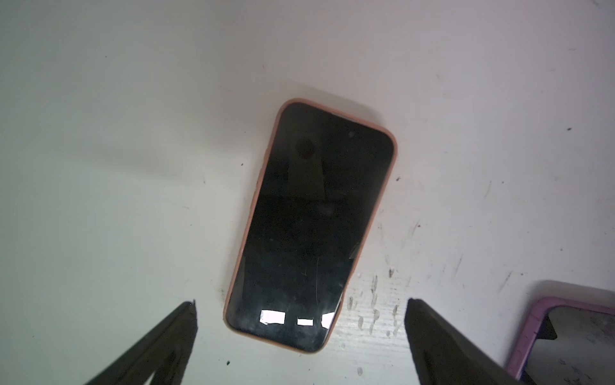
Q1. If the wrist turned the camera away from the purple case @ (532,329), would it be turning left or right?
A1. Left

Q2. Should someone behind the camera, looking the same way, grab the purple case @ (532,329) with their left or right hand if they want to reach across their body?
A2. Left

